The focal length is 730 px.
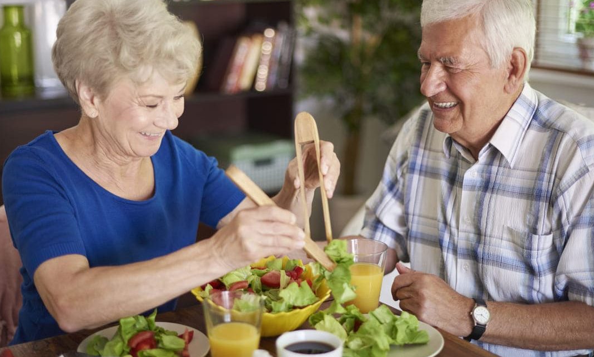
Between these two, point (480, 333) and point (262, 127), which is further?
point (262, 127)

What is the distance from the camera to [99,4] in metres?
1.58

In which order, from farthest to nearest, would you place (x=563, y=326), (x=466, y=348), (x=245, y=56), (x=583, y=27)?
(x=245, y=56) → (x=583, y=27) → (x=563, y=326) → (x=466, y=348)

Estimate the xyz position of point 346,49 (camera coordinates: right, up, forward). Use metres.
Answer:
(0.28, 0.73, 4.11)

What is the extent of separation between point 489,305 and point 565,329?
0.17 m

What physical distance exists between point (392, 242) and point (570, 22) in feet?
4.82

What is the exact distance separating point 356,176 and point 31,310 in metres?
3.16

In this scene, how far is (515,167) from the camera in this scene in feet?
5.84

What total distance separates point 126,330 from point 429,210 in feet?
3.09

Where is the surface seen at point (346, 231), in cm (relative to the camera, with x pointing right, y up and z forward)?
(17, -19, 255)

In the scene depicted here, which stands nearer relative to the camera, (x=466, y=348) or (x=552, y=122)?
(x=466, y=348)

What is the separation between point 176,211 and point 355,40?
8.24 feet

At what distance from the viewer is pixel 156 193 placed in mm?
1806

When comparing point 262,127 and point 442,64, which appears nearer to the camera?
point 442,64

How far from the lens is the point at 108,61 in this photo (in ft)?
5.07

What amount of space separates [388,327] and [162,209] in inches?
27.6

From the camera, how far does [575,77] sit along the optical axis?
2.89m

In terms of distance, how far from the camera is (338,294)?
134cm

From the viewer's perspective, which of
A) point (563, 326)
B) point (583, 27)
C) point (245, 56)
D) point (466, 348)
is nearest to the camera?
point (466, 348)

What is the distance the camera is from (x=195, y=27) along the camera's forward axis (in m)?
3.64

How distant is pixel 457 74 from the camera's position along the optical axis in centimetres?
178

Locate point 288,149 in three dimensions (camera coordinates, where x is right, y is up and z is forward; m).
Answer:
(-0.04, 0.15, 3.97)

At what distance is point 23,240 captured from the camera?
57.8 inches
